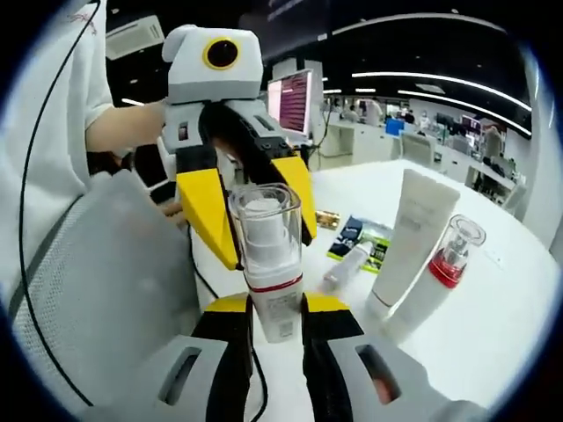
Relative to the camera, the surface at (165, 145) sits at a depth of 3.6 inches.
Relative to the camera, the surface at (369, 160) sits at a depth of 100.8 inches.
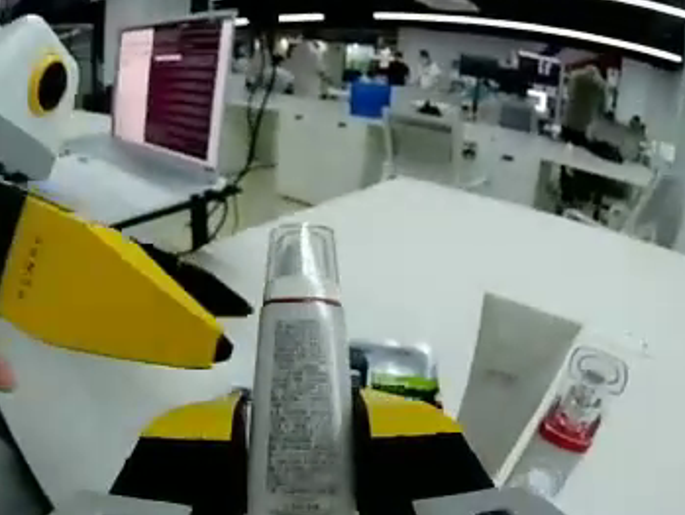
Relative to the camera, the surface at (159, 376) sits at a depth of 15.5 inches.
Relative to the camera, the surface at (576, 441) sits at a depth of 7.8 inches.
